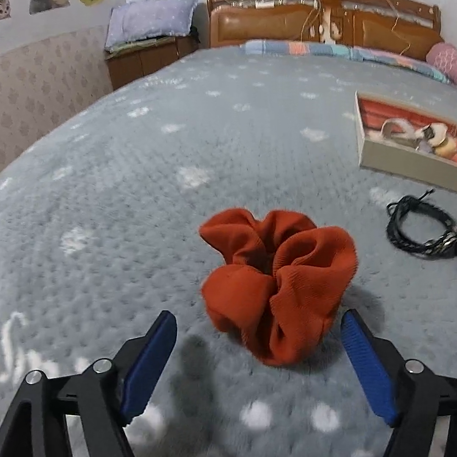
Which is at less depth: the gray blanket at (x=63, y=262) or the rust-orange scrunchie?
rust-orange scrunchie
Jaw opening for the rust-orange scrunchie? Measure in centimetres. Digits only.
6.3
